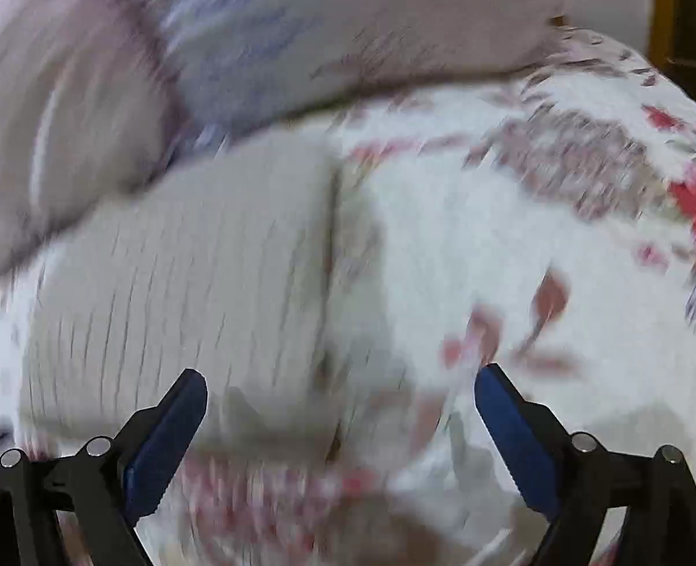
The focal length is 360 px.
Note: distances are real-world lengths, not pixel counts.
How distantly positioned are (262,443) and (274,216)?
0.507ft

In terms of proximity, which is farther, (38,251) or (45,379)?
(38,251)

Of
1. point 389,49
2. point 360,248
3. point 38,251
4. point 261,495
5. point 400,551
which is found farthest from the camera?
point 38,251

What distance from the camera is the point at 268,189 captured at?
0.266 meters

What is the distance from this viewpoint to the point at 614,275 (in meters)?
0.165

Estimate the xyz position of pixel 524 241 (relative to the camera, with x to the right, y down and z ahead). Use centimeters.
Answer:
(10.5, -2.4, 19.2)

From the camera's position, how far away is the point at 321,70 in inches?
10.97

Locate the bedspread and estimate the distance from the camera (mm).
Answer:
(545, 255), 184 mm

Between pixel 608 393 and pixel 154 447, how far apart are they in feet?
0.626

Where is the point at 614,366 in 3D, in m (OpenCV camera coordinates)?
(0.138, 0.044, 0.142)

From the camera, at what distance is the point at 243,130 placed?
31.8 cm

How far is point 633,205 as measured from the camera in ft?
0.601

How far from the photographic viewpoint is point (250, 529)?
145 mm

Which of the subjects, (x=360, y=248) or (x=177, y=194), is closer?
(x=360, y=248)

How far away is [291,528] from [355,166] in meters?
0.238

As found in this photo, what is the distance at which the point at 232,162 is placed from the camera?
0.985 ft

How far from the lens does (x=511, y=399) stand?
88 mm

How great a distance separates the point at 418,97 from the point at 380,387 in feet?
0.830
